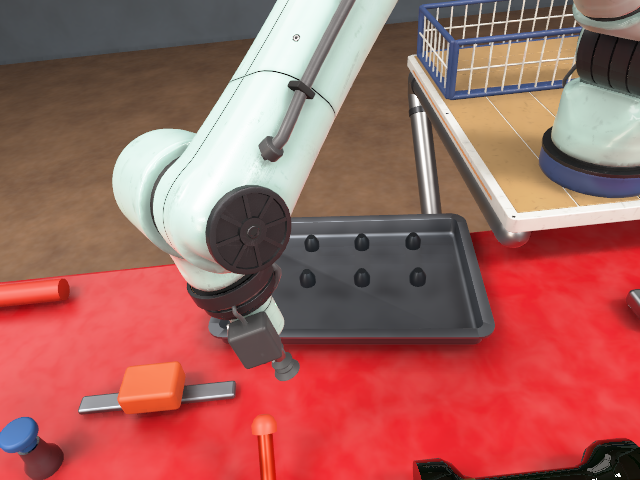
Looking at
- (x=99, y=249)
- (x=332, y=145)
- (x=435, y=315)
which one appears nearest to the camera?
(x=435, y=315)

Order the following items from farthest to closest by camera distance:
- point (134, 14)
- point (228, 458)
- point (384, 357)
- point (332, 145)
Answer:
point (134, 14) → point (332, 145) → point (384, 357) → point (228, 458)

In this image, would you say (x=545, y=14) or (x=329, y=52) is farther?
(x=545, y=14)

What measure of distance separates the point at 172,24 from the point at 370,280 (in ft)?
15.168

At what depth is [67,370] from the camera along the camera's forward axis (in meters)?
0.660

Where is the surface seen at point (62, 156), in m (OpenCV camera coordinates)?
(-1.655, -0.537, 3.055)

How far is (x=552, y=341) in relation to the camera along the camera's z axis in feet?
2.071

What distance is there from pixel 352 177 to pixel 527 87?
1.633 m

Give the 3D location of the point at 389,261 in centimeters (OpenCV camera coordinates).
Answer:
(11.3, 3.5, 77.3)

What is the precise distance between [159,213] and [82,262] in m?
2.191

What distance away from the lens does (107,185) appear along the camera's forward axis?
2728 mm

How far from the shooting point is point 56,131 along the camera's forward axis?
336.2 cm

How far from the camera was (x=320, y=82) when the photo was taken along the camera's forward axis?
10.10 inches

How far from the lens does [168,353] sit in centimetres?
66.8

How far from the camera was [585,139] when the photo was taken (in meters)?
0.664

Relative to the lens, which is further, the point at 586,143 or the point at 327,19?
the point at 586,143

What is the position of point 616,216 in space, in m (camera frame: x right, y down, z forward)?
(0.418, -0.033, 0.670)

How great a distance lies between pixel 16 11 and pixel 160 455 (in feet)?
17.151

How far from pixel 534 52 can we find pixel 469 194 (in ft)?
4.290

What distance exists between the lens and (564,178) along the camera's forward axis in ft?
2.297

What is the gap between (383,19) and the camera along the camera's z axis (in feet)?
0.898

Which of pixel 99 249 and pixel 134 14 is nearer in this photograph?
pixel 99 249

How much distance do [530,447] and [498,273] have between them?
0.914 ft
